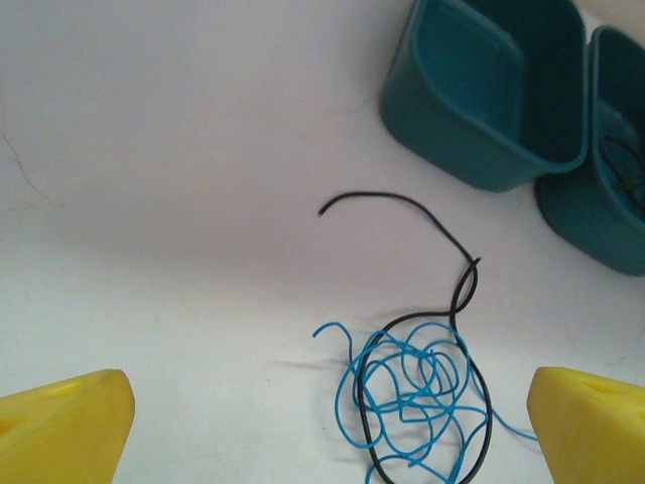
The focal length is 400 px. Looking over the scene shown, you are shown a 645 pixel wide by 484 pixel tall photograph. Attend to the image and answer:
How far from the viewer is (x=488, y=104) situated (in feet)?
1.23

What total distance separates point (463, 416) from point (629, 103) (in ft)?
1.39

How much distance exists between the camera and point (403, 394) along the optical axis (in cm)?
24.4

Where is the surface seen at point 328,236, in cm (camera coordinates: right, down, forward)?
(0.3, -0.3, 26.3)

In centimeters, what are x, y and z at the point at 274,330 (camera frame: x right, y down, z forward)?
(-2.8, 5.1, 22.8)

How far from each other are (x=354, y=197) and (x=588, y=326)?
228mm

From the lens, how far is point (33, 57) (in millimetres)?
229

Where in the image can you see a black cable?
(443, 227)

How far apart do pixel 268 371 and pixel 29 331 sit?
0.383 ft

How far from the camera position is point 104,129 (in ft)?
0.75

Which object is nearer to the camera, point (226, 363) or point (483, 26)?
point (226, 363)

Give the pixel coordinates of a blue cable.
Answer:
(419, 389)

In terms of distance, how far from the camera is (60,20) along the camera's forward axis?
0.797 feet

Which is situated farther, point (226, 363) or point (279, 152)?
point (279, 152)

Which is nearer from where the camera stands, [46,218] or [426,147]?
[46,218]

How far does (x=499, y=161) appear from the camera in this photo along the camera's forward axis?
28.4 cm

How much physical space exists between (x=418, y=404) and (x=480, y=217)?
0.16 metres

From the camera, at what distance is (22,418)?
0.07 meters

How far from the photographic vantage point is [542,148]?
336 millimetres
